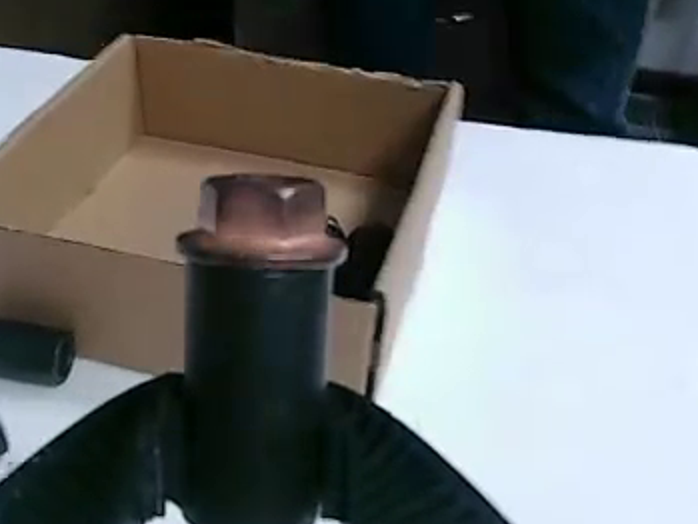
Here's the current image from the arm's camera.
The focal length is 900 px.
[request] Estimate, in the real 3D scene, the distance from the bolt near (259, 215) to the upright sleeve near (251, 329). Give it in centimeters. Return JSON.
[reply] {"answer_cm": 1.5}
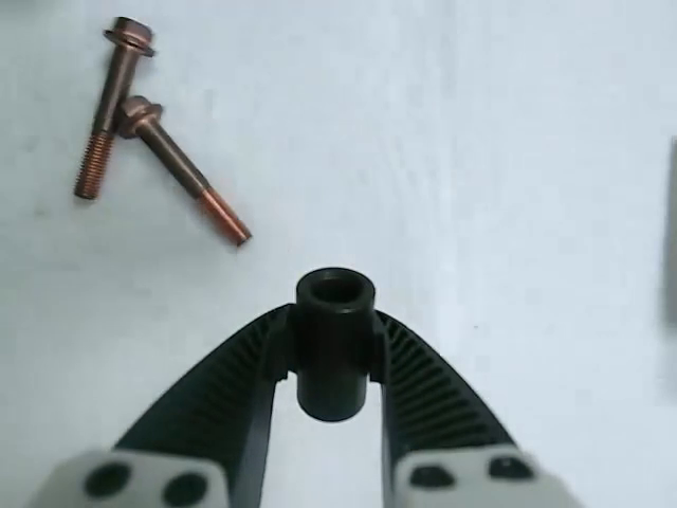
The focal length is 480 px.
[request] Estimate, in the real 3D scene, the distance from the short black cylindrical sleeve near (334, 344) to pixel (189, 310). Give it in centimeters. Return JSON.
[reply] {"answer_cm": 11.1}
